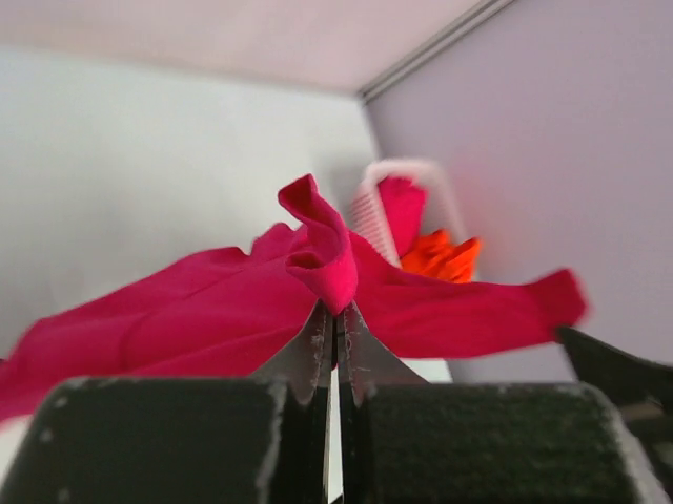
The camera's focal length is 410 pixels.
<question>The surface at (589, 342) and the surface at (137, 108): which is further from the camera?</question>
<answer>Between the surface at (137, 108) and the surface at (589, 342), the one that lies farther from the camera is the surface at (137, 108).</answer>
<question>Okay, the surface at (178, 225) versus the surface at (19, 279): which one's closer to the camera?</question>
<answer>Measured from the camera, the closer of the surface at (178, 225) and the surface at (19, 279) is the surface at (19, 279).</answer>
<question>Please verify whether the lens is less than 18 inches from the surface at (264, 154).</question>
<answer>No.</answer>
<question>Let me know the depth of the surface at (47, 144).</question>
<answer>In this image, the depth of the surface at (47, 144) is roughly 18.8 inches.</answer>
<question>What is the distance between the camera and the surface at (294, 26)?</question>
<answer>The depth of the surface at (294, 26) is 25.5 inches.</answer>
